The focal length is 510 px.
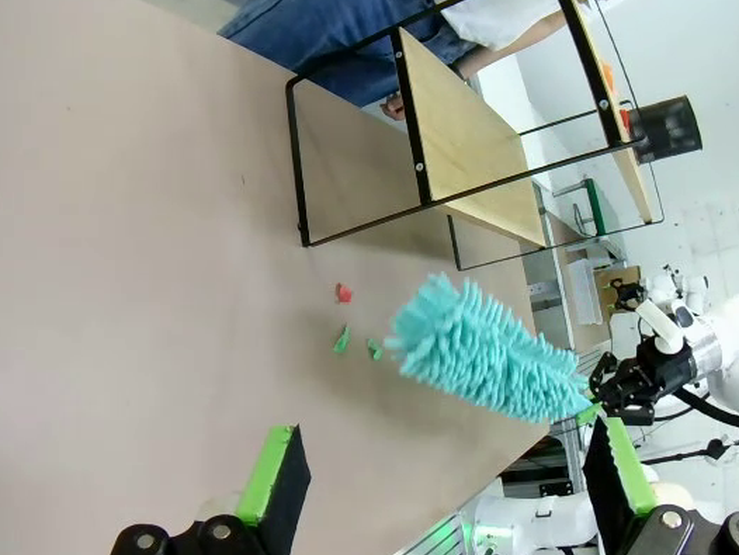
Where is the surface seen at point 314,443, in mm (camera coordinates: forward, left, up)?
(489, 57, -165)

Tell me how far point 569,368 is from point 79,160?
56.0 centimetres

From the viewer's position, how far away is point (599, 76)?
0.37 meters

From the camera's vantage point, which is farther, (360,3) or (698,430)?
(698,430)

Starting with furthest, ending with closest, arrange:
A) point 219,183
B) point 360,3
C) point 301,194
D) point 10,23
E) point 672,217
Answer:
point 672,217 → point 360,3 → point 301,194 → point 219,183 → point 10,23

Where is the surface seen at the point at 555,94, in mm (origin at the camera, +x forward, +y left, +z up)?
(2549, -1012, 1013)

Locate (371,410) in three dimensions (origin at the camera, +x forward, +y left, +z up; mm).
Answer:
(582, -2, -156)

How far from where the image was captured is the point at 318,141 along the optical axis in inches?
24.26

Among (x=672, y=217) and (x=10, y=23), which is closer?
(x=10, y=23)

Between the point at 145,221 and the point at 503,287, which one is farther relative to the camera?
the point at 503,287

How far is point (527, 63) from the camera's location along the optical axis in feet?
7.75

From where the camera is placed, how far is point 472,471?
76.0 cm

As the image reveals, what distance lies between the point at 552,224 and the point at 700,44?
140.7cm

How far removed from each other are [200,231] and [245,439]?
186 millimetres

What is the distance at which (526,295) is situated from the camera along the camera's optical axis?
1.18m

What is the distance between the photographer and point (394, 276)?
2.264 ft

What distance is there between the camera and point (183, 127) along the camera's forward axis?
1.440 ft

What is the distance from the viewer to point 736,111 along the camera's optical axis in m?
2.76

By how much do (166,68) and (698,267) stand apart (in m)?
3.48

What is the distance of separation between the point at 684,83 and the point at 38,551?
3.34 m

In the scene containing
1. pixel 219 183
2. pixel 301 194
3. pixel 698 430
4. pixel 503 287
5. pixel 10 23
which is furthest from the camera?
pixel 698 430

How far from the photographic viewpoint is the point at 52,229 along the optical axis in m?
0.32

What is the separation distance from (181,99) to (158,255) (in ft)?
0.52
